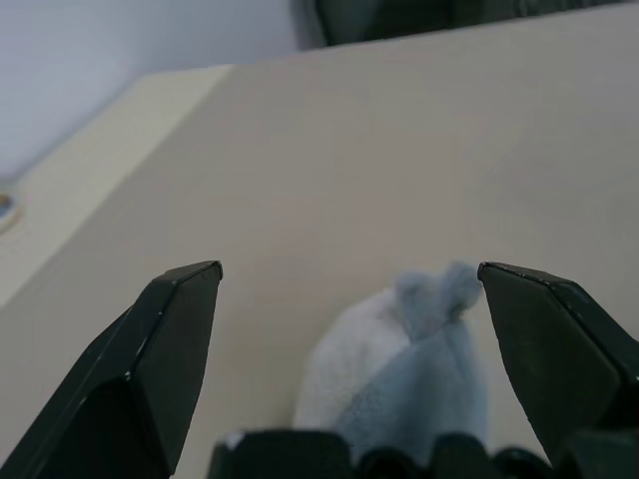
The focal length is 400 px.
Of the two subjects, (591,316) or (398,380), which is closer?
(591,316)

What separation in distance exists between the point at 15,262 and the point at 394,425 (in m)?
0.410

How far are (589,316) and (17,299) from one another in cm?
40.7

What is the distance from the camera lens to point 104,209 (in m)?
0.398

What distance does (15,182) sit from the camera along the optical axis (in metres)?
0.514

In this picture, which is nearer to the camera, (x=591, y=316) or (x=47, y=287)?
(x=591, y=316)

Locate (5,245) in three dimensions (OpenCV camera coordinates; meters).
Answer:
(-0.326, 0.004, 0.401)

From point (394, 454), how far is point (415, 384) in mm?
62

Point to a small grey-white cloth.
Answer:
(409,358)

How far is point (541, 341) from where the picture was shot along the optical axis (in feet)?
0.249

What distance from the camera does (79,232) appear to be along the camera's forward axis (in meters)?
0.381

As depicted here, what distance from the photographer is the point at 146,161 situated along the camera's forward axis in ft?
1.459

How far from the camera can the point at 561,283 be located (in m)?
0.076

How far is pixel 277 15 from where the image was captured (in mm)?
925

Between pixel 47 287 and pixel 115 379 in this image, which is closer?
pixel 115 379

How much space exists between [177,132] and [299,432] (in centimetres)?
48.6

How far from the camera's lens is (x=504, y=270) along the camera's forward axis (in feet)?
0.300

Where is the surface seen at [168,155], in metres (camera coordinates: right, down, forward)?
(-0.171, -0.098, 0.441)
